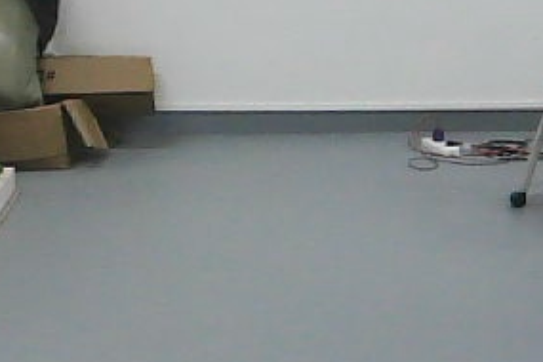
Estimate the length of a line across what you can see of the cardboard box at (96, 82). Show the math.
Actual span ≈ 22.9 cm
Endpoints: (96, 56), (96, 113)
Apparent span = 113 - 56 = 57 px
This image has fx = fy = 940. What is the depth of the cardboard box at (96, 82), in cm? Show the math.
Depth = focal length × actual span / apparent span = 940 × 22.9 / 57 = 377.6 cm
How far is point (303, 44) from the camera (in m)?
4.02
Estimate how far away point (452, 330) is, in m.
2.29
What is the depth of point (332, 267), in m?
2.68
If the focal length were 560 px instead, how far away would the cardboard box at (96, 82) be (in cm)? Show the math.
Depth = focal length × actual span / apparent span = 560 × 22.9 / 57 = 225.0 cm
